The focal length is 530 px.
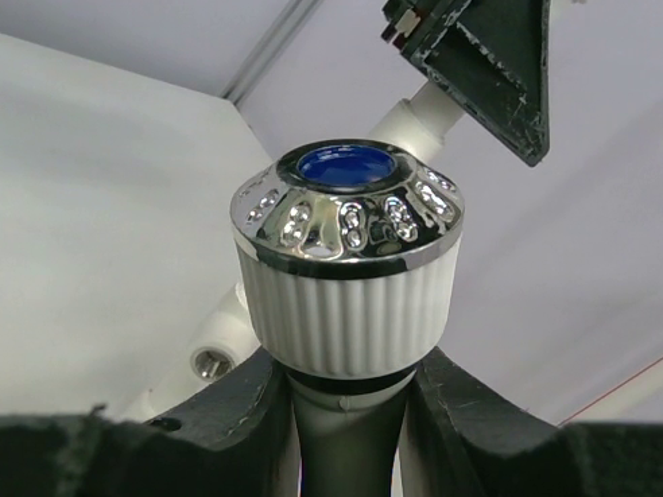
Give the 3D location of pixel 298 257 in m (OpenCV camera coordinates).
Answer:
(-0.005, 0.001, 0.080)

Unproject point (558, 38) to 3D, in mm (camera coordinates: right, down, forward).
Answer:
(306, -284, 704)

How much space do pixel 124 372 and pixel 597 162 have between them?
0.619 metres

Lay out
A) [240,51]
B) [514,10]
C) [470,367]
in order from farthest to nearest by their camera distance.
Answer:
[240,51] → [470,367] → [514,10]

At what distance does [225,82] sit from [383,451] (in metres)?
0.954

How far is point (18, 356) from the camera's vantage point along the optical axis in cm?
39.3

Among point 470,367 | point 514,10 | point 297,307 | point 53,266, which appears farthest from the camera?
point 470,367

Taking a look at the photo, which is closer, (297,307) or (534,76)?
(297,307)

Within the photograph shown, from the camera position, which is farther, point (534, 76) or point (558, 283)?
point (558, 283)

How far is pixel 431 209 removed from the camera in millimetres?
86

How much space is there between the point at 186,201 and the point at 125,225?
0.382 ft

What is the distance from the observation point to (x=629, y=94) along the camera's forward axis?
662mm

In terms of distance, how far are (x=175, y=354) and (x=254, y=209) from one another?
43.6 cm

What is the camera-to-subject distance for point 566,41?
700 millimetres

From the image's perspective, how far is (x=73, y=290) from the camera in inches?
18.32

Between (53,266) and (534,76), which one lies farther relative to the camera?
(53,266)

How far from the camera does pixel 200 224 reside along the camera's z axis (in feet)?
2.155

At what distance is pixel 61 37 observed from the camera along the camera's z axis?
2.397 feet

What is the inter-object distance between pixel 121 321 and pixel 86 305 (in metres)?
0.032

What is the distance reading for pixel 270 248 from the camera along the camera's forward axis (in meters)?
0.082

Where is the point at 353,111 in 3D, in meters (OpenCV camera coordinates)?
(0.037, -0.227, 0.881)

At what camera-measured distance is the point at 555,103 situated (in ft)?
2.333

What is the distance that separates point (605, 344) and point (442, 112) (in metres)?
0.570
